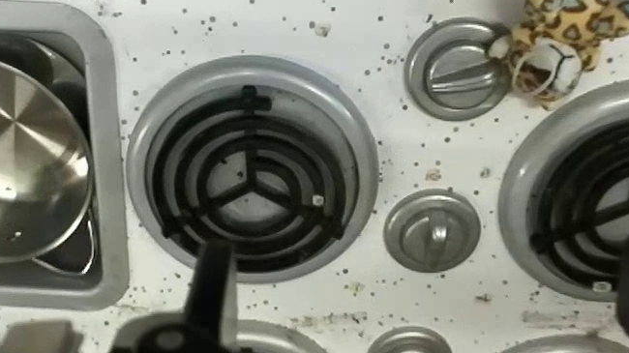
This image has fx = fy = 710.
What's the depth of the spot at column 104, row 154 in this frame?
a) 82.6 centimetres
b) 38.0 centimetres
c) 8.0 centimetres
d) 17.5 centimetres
b)
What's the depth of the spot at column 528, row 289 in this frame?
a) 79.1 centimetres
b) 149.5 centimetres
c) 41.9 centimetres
c)
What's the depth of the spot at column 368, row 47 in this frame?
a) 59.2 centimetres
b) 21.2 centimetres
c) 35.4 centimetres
c)
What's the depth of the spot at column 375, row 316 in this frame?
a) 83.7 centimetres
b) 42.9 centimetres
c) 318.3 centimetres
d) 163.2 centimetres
b)
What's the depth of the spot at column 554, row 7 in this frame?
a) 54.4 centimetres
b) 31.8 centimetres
b)
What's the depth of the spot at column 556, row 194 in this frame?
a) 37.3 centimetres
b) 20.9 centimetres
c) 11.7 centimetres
a)
